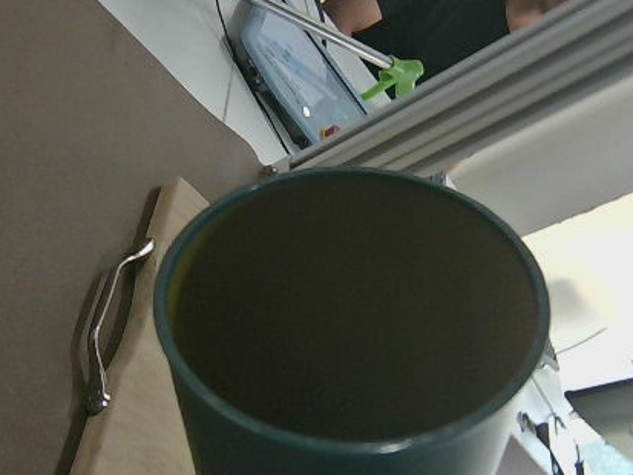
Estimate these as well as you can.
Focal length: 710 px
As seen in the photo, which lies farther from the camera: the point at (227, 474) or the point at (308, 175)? point at (308, 175)
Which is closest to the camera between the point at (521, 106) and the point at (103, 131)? point at (103, 131)
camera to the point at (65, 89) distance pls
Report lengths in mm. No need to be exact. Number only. 440
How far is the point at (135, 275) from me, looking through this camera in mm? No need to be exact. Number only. 420
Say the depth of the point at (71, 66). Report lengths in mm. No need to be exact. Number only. 453
